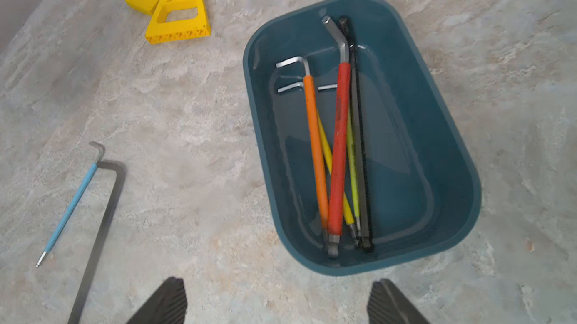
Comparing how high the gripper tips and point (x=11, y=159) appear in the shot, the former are lower.
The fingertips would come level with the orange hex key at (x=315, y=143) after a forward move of 0.204 metres.
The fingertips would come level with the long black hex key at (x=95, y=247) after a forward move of 0.172 metres.
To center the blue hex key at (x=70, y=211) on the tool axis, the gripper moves 0.266 metres left and 0.160 metres down.
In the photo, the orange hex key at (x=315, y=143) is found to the right of the gripper.
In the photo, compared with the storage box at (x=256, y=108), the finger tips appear lower.
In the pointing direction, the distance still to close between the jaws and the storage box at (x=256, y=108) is 0.193 metres.
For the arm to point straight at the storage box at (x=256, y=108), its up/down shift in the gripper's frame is 0.021 metres down.
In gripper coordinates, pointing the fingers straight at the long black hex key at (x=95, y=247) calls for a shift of 0.216 metres left and 0.177 metres down.
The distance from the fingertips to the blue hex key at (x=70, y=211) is 0.375 metres.
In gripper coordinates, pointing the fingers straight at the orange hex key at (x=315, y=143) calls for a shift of 0.038 metres right and 0.064 metres down.
